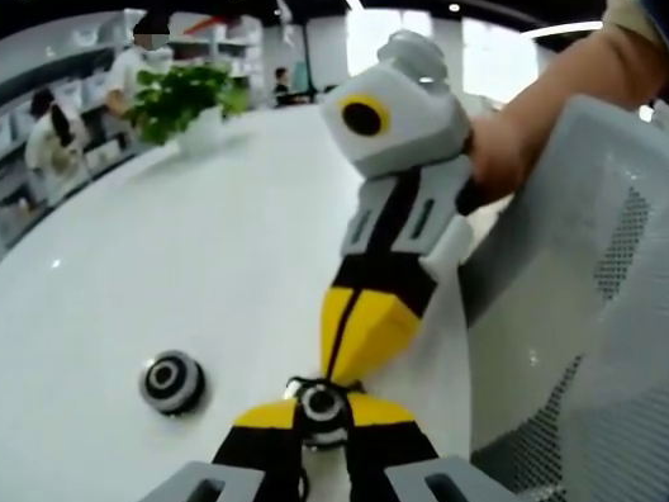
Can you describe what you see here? Two yellow-tipped grippers meet over a small round black-and-silver part on a white table, with a similar part to the left, a grey perforated bin on the right, and a potted plant, people and shelves in the background.
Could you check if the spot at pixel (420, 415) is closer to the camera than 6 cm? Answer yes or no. no
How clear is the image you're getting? It's rather soft and blurry, with wide-angle distortion and very bright windows in the background.
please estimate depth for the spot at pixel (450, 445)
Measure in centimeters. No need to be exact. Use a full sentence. Seen from the camera, the spot at pixel (450, 445) lies at a depth of 11 cm.
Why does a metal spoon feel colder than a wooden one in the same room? Metal conducts heat away from your hand faster than wood does.
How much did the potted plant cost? I can't tell from the photo.
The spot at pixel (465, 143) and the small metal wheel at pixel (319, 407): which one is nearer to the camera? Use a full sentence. Looking at the spot at pixel (465, 143) and the small metal wheel at pixel (319, 407), what sits nearer the lens is the small metal wheel at pixel (319, 407).
